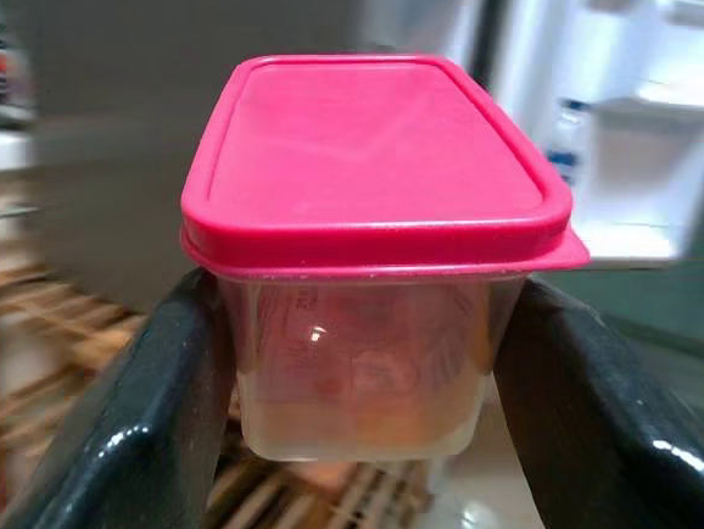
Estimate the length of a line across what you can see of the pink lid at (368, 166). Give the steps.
Physical span ≈ 6.1 cm
Opposite edges: (192, 168), (550, 164)
Span in pixels = √((550 − 192)² + (168 − 164)²) = 358 px
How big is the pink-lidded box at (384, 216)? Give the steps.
Physical span ≈ 10.3 cm
Opposite edges: (384, 56), (384, 458)
Span in pixels = 458 − 56 = 402 px
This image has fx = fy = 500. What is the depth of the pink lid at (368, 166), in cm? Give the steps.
Distance = focal length × physical span ÷ span in pixels = 500 × 6.1 ÷ 358 = 8.5 cm
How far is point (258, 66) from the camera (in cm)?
13.5
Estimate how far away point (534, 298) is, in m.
0.082
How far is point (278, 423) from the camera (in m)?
0.106
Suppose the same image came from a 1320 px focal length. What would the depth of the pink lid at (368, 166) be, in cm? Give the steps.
Distance = focal length × physical span ÷ span in pixels = 1320 × 6.1 ÷ 358 = 22.5 cm
